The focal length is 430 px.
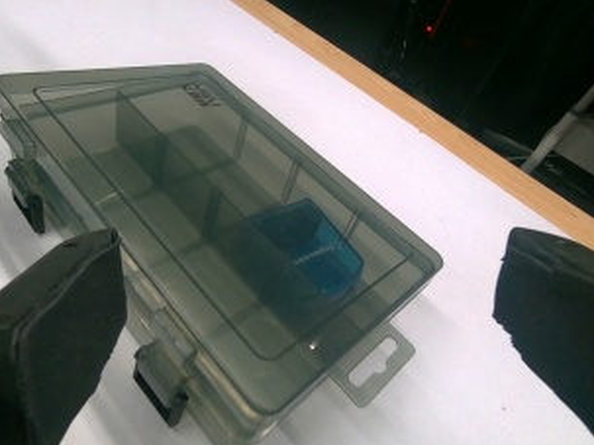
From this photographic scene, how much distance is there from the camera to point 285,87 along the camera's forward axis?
395 mm

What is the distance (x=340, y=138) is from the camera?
0.360m

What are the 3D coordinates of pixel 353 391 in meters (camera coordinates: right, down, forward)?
(0.022, 0.066, 0.168)

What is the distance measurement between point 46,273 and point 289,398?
0.297 feet

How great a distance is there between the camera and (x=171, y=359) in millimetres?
150

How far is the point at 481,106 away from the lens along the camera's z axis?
6.507 ft

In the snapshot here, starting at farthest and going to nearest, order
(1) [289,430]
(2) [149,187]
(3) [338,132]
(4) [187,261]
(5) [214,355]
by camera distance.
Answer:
(3) [338,132] > (2) [149,187] > (4) [187,261] > (1) [289,430] > (5) [214,355]

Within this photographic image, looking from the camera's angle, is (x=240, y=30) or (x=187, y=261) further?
(x=240, y=30)

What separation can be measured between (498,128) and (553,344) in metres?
2.138

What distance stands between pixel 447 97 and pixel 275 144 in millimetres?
1606

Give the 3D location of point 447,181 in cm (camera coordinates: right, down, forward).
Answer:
(12.5, -3.4, 36.2)

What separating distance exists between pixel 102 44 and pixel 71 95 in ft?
0.586

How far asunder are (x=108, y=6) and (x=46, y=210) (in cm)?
29.1

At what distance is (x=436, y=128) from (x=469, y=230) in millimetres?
185

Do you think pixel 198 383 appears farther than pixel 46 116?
No

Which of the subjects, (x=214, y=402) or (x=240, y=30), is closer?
(x=214, y=402)

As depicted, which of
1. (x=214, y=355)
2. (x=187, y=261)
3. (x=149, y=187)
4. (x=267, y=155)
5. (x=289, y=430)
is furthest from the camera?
(x=267, y=155)

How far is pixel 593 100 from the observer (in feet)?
4.558

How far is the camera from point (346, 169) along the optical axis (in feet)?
1.087

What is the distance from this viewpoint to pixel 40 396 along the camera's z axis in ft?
0.179

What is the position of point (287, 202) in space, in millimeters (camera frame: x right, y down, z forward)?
(-7, -13, 272)

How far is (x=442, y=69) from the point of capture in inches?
70.61

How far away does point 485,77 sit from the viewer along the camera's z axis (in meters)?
1.459
